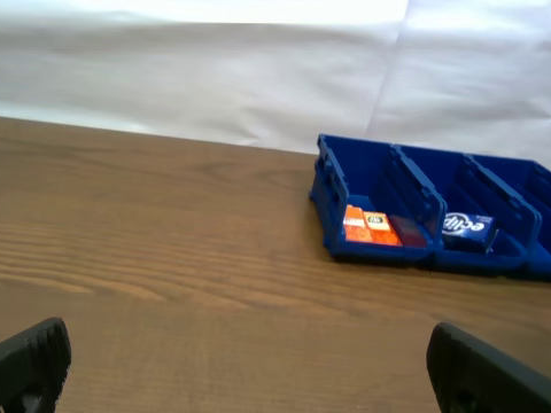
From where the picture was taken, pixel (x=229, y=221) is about 428 mm away.
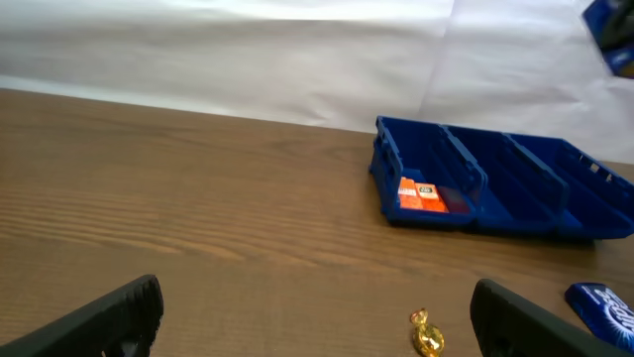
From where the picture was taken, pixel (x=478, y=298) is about 87 mm away.
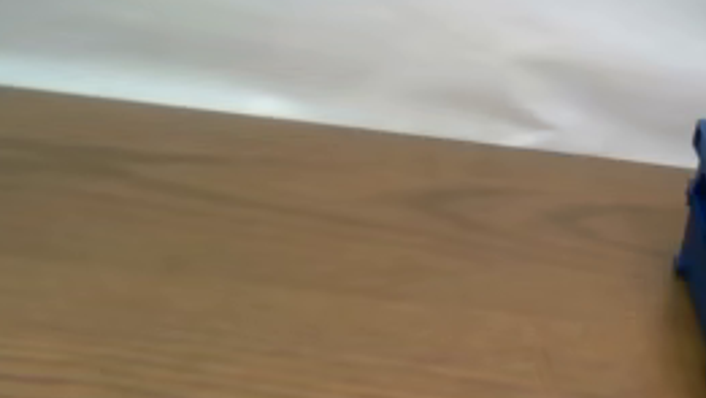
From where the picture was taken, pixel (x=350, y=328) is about 420 mm away.
